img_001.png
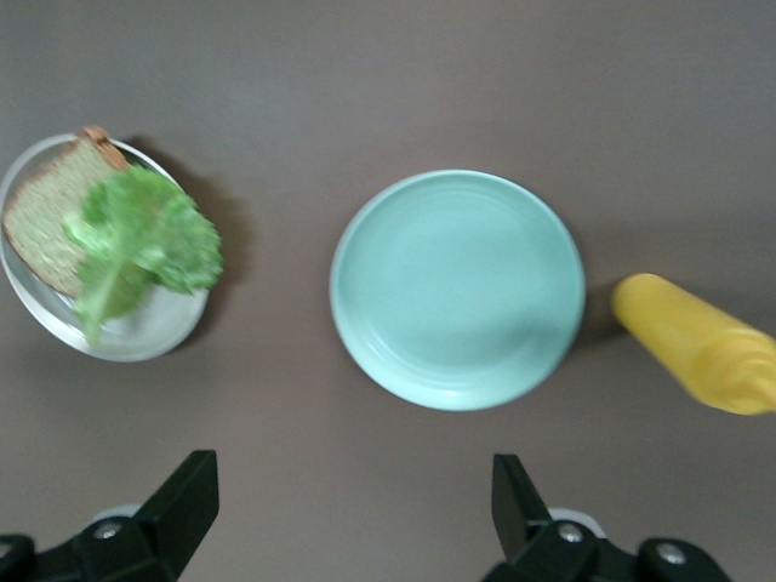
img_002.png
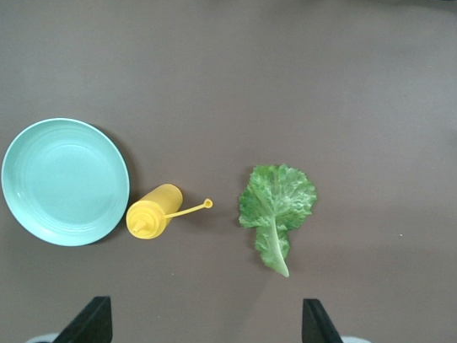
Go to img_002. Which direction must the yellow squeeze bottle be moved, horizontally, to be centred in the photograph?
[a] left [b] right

[b] right

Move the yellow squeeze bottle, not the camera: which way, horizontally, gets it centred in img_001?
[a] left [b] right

[a] left

